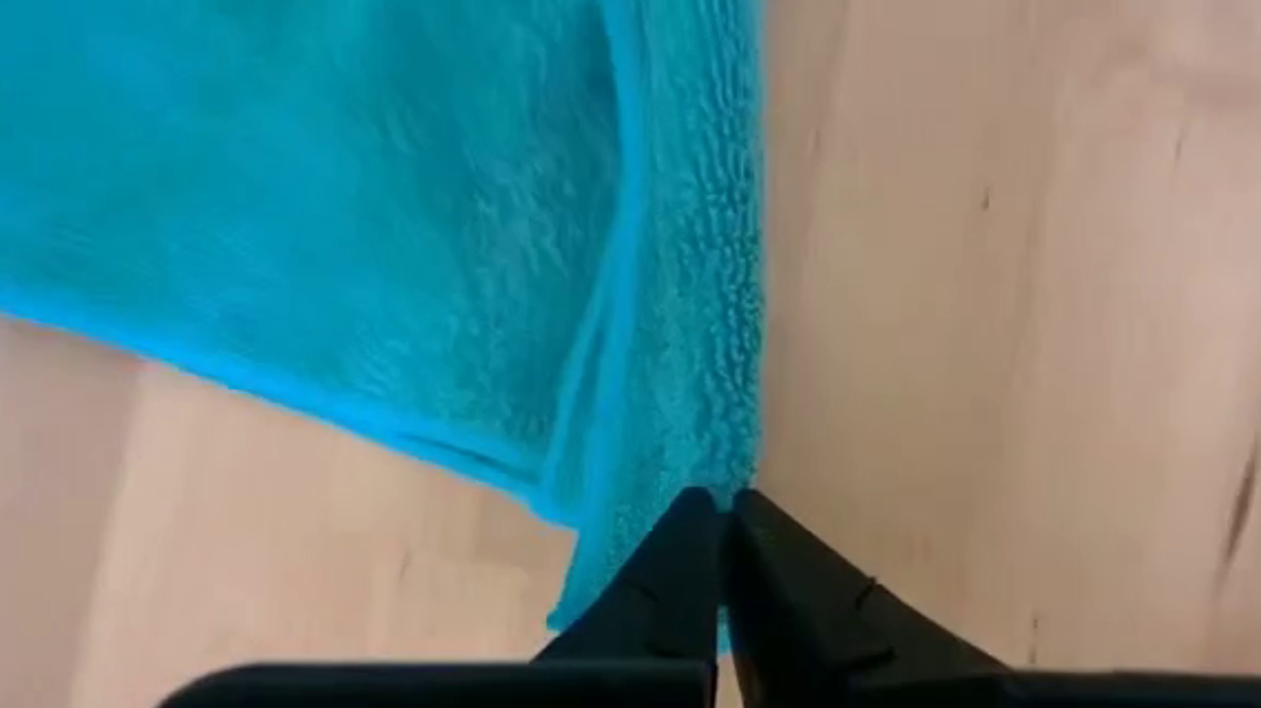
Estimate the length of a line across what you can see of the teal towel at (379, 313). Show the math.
Real span ~ 16.2 cm
Edges: (9, 313), (759, 313)
Span in pixels = 759 - 9 = 750 px
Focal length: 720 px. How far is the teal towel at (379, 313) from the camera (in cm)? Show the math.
Distance = focal length * real span / span in pixels = 720 * 16.2 / 750 = 15.6 cm
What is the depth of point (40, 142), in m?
0.156
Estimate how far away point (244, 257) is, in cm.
15.5
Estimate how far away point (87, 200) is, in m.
0.156
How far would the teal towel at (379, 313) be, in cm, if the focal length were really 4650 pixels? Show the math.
Distance = focal length * real span / span in pixels = 4650 * 16.2 / 750 = 100.4 cm
